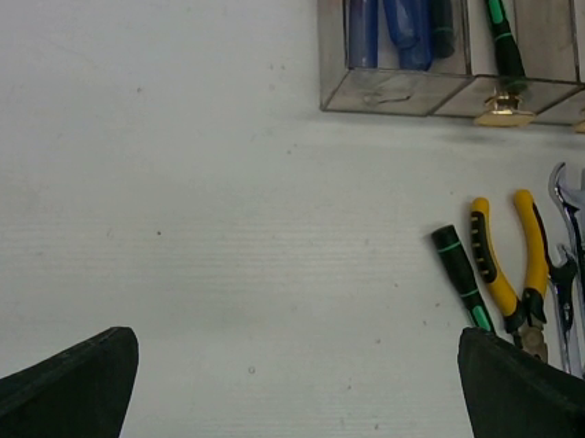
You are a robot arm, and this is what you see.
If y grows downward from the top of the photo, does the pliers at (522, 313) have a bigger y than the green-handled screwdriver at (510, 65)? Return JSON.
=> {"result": "yes"}
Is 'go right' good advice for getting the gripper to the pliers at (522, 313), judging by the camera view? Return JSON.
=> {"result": "yes"}
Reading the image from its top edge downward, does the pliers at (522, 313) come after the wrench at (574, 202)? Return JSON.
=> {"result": "yes"}
